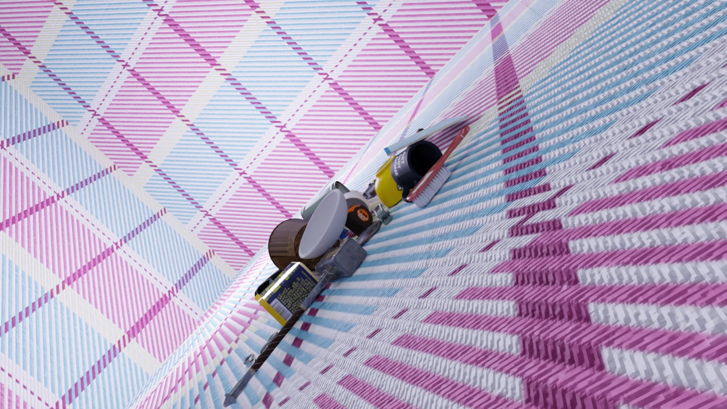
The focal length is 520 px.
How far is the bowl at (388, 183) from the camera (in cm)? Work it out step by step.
Edge pixels: (389, 156), (390, 207)
Physical span parallel to the image plane ≈ 10.3 cm
Apparent span = √((390 − 389)² + (207 − 156)²) = 51 px
Depth = focal length × physical span ÷ apparent span = 520 × 10.3 ÷ 51 = 105.0 cm
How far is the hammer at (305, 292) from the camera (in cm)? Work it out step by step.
Edge pixels: (365, 250), (223, 405)
Physical span parallel to the image plane ≈ 34.4 cm
Apparent span = √((365 − 223)² + (405 − 250)²) = 210 px
Depth = focal length × physical span ÷ apparent span = 520 × 34.4 ÷ 210 = 85.2 cm
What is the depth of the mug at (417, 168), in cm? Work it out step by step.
Edge pixels: (441, 151), (401, 198)
Physical span parallel to the image plane ≈ 11.0 cm
Apparent span = √((441 − 401)² + (198 − 151)²) = 62 px
Depth = focal length × physical span ÷ apparent span = 520 × 11.0 ÷ 62 = 92.3 cm
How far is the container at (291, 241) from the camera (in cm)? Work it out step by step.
Edge pixels: (269, 256), (322, 256)
Physical span parallel to the image plane ≈ 11.7 cm
Apparent span = 322 − 269 = 53 px
Depth = focal length × physical span ÷ apparent span = 520 × 11.7 ÷ 53 = 114.8 cm
